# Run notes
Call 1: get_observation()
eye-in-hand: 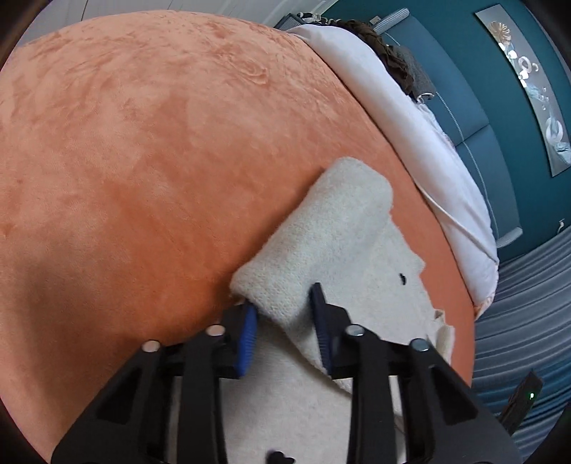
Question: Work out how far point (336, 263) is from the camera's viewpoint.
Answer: 156 mm, roughly.

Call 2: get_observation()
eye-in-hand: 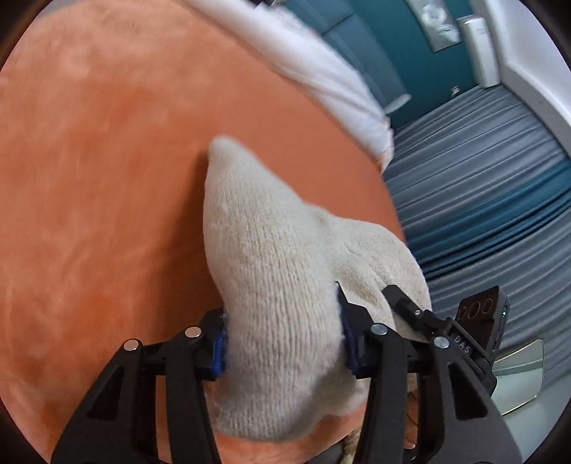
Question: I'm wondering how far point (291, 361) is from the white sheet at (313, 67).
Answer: About 974 mm.

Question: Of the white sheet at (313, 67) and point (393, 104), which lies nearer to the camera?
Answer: Closer: the white sheet at (313, 67)

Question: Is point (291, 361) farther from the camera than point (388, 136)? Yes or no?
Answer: No

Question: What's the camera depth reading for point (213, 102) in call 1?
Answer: 163 mm.

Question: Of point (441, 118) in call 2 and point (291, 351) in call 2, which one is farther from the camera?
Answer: Point (441, 118) in call 2 lies farther out.

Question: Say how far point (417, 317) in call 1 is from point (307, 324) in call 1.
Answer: Around 243 mm.

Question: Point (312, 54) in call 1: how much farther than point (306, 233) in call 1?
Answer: Point (312, 54) in call 1 sits 305 mm further back.

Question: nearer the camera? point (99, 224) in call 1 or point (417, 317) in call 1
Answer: It's point (99, 224) in call 1.

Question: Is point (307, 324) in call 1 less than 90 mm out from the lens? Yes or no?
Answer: No

